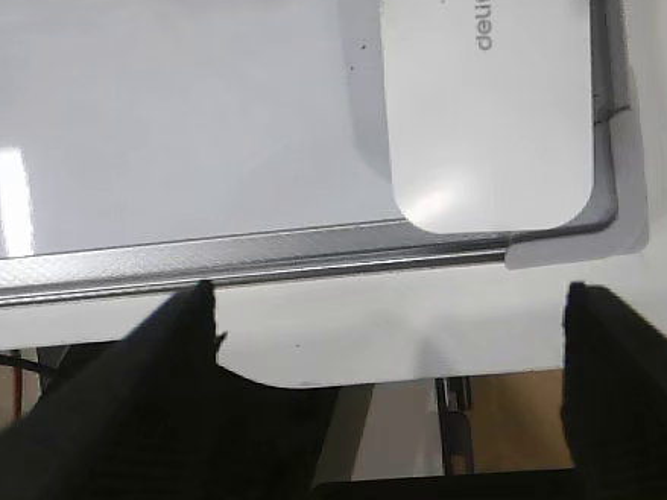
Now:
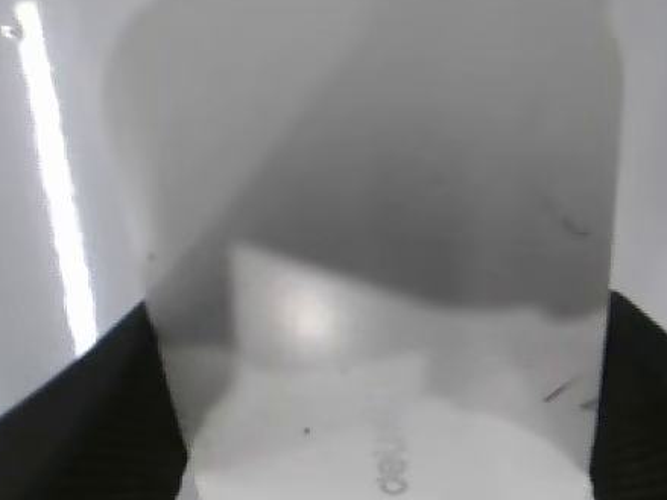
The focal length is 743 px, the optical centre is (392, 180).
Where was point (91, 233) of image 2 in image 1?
out of view
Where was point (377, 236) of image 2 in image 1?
out of view
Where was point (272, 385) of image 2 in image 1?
out of view
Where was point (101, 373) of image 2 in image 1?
on the gripper
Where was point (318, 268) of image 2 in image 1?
out of view
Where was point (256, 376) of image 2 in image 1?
out of view
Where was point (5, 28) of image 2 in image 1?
out of view
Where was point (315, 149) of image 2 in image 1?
out of view
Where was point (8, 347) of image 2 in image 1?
out of view
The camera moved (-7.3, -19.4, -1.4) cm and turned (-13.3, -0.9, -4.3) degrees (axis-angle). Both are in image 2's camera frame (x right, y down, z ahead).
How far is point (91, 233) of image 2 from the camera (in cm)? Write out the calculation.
In image 1: out of view, so can't triangulate
Estimated depth ≈ 24.9 cm
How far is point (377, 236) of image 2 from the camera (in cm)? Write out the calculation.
In image 1: out of view, so can't triangulate
Estimated depth ≈ 10.1 cm
